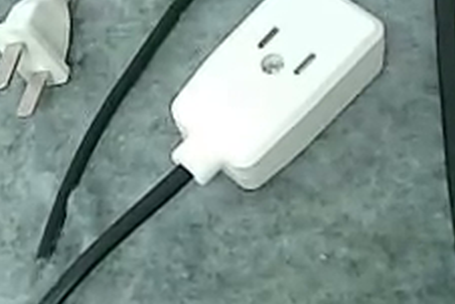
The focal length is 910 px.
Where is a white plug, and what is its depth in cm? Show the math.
Position in the image: (288, 69)
Edges: (191, 171), (352, 4)
Span in the image = sqrt((352 - 191)^2 + (171 - 4)^2) = 232 px
Physical span ≈ 5.7 cm
Distance from the camera = focal length * physical span / span in the image = 910 * 5.7 / 232 = 22.4 cm
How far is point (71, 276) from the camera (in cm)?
23.3
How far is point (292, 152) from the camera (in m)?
0.23
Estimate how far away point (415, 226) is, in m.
0.22
